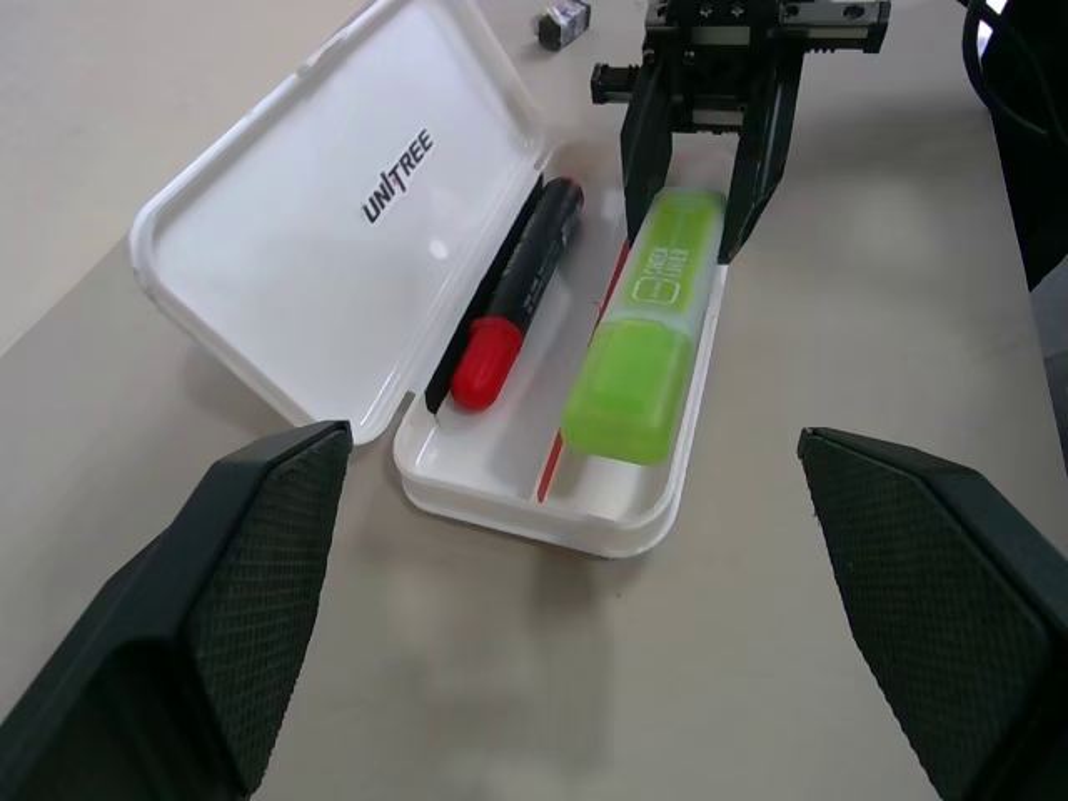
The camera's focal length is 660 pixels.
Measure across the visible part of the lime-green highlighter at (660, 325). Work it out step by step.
Real size: about 2.8 cm
Edge pixels: (606, 311), (698, 336)
Size in the image = sqrt((698 - 606)^2 + (336 - 311)^2) = 95 px
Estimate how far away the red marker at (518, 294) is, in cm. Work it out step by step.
Real size: about 1.6 cm
Edge pixels: (498, 285), (537, 303)
Size in the image = sqrt((537 - 498)^2 + (303 - 285)^2) = 43 px
Distance from the camera = focal length * real size / size in the image = 660 * 1.6 / 43 = 24.6 cm
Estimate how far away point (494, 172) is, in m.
0.29
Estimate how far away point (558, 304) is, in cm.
26.3
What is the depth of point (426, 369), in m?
0.23
